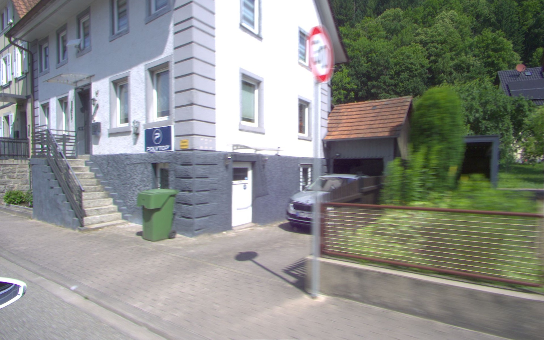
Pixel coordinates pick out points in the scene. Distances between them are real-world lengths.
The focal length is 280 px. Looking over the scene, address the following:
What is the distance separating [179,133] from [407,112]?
9.36 m

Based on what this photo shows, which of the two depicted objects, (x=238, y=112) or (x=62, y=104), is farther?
(x=62, y=104)

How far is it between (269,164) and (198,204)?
3044 mm

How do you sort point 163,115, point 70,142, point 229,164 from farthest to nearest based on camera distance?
point 70,142, point 163,115, point 229,164

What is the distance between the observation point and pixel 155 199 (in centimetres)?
583

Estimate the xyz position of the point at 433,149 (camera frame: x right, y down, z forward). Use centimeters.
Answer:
(261, -39, 449)

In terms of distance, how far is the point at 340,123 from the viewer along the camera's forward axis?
1288cm

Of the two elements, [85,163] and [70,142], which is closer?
[85,163]

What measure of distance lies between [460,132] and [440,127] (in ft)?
1.10

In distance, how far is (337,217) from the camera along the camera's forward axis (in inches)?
152

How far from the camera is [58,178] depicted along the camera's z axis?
7.93 m

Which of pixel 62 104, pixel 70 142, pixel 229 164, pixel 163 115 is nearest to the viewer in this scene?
pixel 229 164

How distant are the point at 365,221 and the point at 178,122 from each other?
4.77 meters

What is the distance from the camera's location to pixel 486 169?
14.3 meters

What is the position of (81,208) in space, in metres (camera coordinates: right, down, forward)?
(-4.79, 0.80, 6.97)

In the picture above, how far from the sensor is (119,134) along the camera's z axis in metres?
8.30

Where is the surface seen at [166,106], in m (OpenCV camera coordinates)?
(-2.82, -1.77, 7.43)

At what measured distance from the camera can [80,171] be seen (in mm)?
8722

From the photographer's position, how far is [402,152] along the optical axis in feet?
40.6

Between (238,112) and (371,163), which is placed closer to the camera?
(238,112)

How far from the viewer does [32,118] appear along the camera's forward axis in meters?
12.5

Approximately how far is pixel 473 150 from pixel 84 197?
17.4m

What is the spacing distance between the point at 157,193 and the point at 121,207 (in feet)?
9.69
